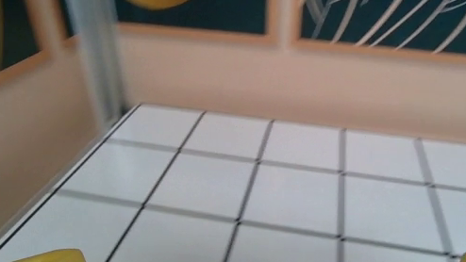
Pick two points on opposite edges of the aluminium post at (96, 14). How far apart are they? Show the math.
Physical span ≈ 6.0 cm
Endpoints: (70, 20), (115, 10)
Apparent span = √((115 − 70)² + (20 − 10)²) = 46 px
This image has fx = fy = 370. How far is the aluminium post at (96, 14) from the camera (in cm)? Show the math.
Distance = focal length × physical span / apparent span = 370 × 6.0 / 46 = 48.3 cm
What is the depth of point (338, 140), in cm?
49.4
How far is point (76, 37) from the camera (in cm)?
49.2
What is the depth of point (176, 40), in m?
0.521
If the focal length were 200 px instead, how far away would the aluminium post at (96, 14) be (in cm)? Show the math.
Distance = focal length × physical span / apparent span = 200 × 6.0 / 46 = 26.1 cm
